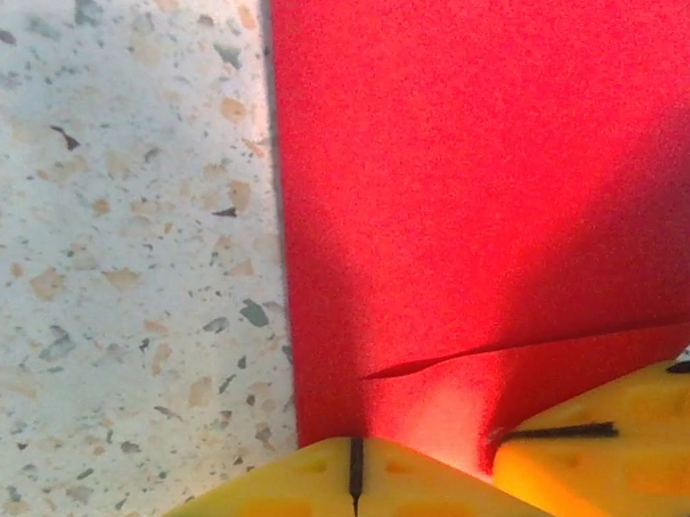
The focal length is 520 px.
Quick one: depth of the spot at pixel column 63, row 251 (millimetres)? Approximately 68 millimeters.
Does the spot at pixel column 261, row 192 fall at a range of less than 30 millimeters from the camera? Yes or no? No.
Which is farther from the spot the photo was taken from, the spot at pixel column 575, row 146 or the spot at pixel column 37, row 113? The spot at pixel column 575, row 146.
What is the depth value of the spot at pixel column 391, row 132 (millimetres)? Approximately 79 millimeters.
